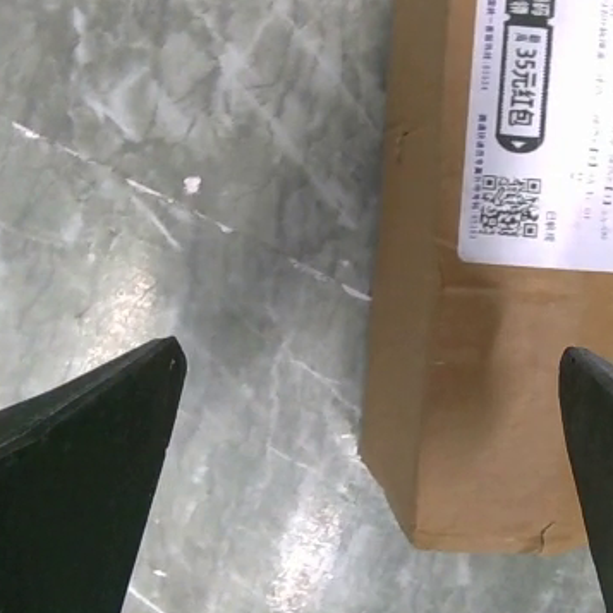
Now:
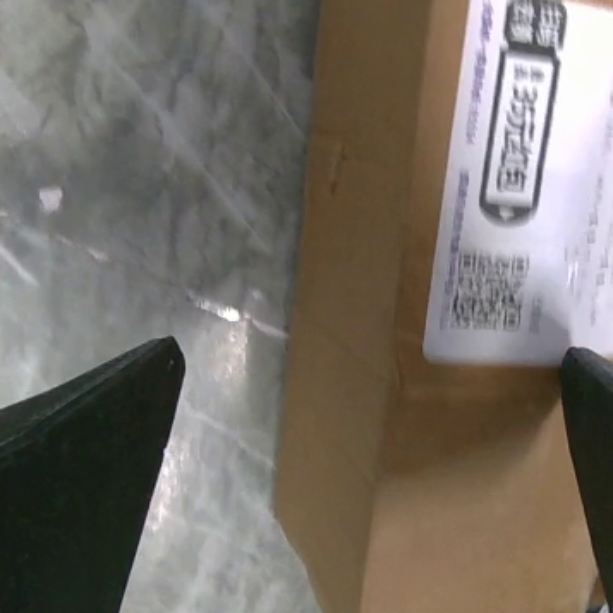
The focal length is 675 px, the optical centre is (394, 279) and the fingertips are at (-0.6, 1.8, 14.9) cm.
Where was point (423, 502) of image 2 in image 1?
[466, 388]
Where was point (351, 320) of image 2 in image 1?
[409, 250]
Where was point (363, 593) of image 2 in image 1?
[419, 470]
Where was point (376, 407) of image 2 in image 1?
[424, 305]
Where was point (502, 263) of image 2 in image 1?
[518, 182]
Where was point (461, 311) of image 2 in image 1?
[486, 220]
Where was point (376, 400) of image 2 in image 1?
[424, 299]
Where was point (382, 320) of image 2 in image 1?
[427, 237]
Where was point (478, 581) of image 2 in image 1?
[520, 469]
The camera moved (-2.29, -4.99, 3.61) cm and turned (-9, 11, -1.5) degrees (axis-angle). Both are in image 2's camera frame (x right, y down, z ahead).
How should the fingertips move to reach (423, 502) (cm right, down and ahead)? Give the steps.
In image 1: (466, 388)
Lens distortion: small
Corrected for the turn = (466, 388) rotated by (9, -11, 1.5) degrees = (334, 281)
Parallax in y = 281 − 502 = -221 px
Pixels from centre = 281 − 279 = 2 px
Depth = (focal length × move down − pixels from centre × move ahead) ÷ parallax = (675 × (-4.99) − 2 × 3.61) ÷ (-221) = (-3368.25 − 7.22) ÷ (-221) = -3375.47 ÷ (-221) = 15.3 cm
Right of the camera = (x − centre x) × depth ÷ focal length = (423 − 394) × 15.3 ÷ 675 = 0.7 cm
Down from the camera = (y − centre y) × depth ÷ focal length = (502 − 279) × 15.3 ÷ 675 = 5.1 cm
From the fingertips = (right, down, depth) − fingertips = (0.7, 5.1, 15.3) − (-0.6, 1.8, 14.9) = (1.3, 3.3, 0.4) cm
Would the fingertips close on that exact spot? no
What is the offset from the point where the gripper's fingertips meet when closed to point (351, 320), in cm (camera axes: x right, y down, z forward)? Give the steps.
In image 1: (409, 250)
Lens distortion: small
Corrected for the turn = (409, 250) rotated by (9, -11, 1.5) degrees = (279, 139)
Parallax in y = 139 − 320 = -181 px
Pixels from centre = 139 − 279 = -140 px
Depth = (focal length × move down − pixels from centre × move ahead) ÷ parallax = (675 × (-4.99) − (-140) × 3.61) ÷ (-181) = (-3368.25 − (-505.4)) ÷ (-181) = -2862.85 ÷ (-181) = 15.8 cm
Right of the camera = (x − centre x) × depth ÷ focal length = (351 − 394) × 15.8 ÷ 675 = -1.0 cm
Down from the camera = (y − centre y) × depth ÷ focal length = (320 − 279) × 15.8 ÷ 675 = 1.0 cm
From the fingertips = (right, down, depth) − fingertips = (-1.0, 1.0, 15.8) − (-0.6, 1.8, 14.9) = (-0.4, -0.8, 0.9) cm
Would the fingertips close on that exact spot? maybe
